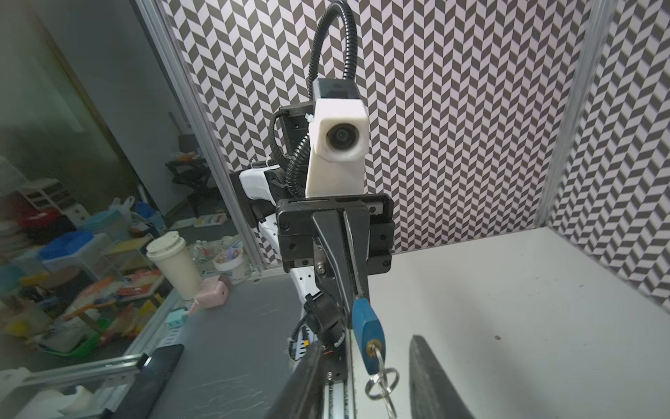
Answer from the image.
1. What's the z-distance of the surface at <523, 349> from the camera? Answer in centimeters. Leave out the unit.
48.7
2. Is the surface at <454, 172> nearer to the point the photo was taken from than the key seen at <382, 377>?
No
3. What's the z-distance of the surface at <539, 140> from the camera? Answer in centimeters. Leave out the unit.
72.3
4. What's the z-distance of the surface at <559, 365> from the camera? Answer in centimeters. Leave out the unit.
45.4
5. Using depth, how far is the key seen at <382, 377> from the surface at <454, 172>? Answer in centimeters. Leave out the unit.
73.6
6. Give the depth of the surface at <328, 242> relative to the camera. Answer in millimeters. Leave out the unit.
156
